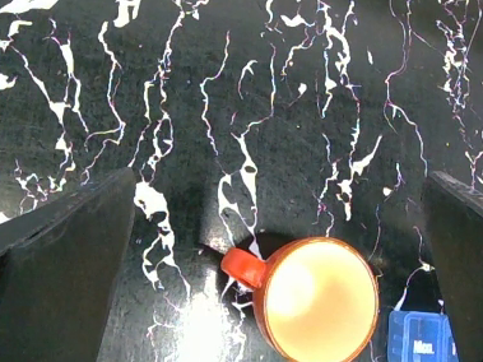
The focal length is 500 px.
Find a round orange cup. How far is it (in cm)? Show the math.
Location: (314, 289)
Endpoints: (283, 247), (352, 359)
Apparent size = √((352 - 283)² + (359 - 247)²) = 132 px
Real size ≈ 6.7 cm
Depth = focal length × real size / apparent size = 500 × 6.7 / 132 = 25.4 cm
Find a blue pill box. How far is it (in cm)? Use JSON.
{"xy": [422, 351], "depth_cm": 29.6}
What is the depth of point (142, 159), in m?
0.287
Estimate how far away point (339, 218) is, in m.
0.321
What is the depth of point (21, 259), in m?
0.084
